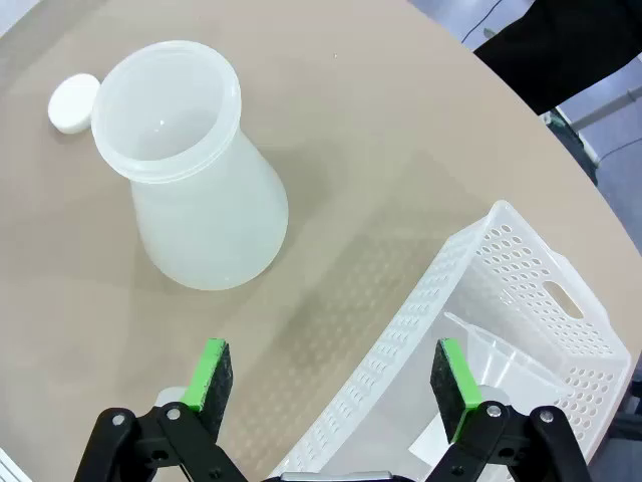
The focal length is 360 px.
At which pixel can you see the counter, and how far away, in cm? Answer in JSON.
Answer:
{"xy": [401, 152], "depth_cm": 28.8}

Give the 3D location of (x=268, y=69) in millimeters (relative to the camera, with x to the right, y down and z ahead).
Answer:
(-46, -148, 277)

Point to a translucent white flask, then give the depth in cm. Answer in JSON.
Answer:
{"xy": [190, 181], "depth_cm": 10.5}

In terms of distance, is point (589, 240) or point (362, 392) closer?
point (362, 392)

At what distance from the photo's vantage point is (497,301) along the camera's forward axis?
28.9 centimetres

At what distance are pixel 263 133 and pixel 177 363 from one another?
18.5cm

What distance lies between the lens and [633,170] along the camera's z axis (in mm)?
1547

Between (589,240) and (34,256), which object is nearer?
(34,256)

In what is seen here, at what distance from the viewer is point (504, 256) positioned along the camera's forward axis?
25.3 centimetres

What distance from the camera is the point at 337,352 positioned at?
260 mm

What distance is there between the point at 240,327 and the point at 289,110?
17.2 cm

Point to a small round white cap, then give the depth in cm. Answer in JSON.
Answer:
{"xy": [73, 103], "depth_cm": 22.9}

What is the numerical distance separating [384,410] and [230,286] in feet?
0.495

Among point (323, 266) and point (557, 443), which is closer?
point (557, 443)

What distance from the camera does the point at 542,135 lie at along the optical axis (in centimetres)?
32.4

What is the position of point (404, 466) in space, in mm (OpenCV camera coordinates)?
(67, 182, 257)

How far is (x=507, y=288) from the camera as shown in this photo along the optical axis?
0.284 meters

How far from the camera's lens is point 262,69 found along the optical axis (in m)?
0.276

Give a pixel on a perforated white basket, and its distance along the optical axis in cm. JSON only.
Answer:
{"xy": [523, 271], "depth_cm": 25.1}

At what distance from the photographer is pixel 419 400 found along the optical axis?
0.874 feet

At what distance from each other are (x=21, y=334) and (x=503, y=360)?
412 mm
